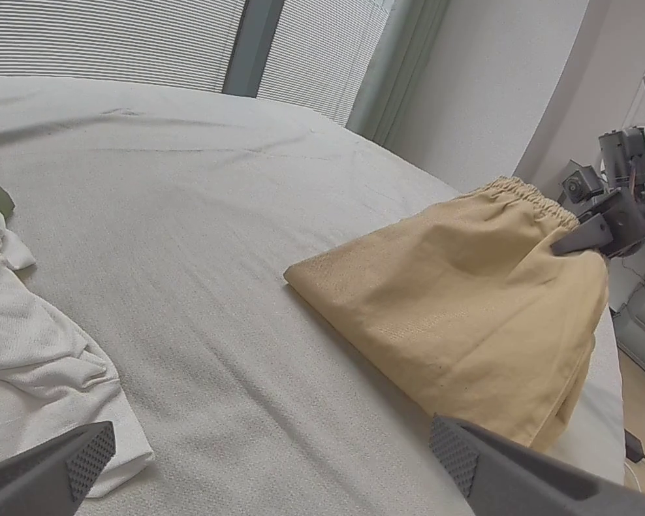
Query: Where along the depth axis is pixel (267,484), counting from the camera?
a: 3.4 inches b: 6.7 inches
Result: b: 6.7 inches
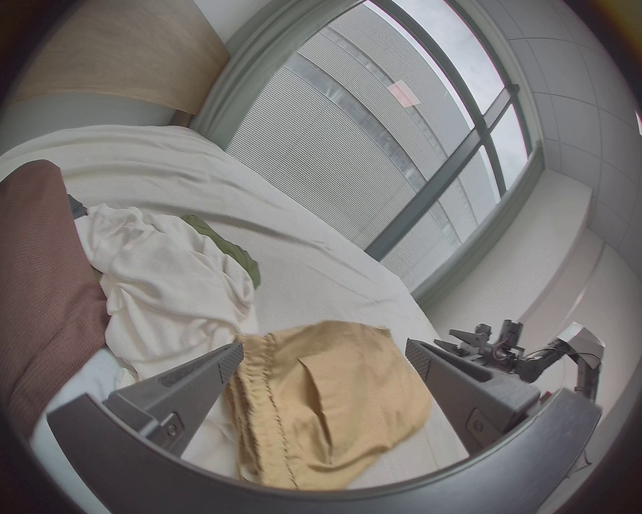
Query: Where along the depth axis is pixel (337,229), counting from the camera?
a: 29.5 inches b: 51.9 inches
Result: b: 51.9 inches
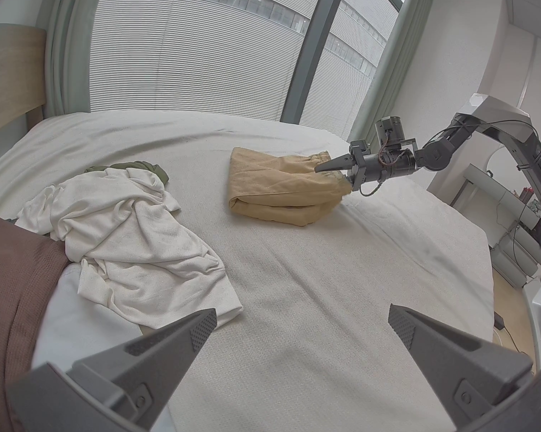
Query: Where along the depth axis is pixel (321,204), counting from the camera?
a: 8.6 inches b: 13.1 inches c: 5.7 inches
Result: b: 13.1 inches
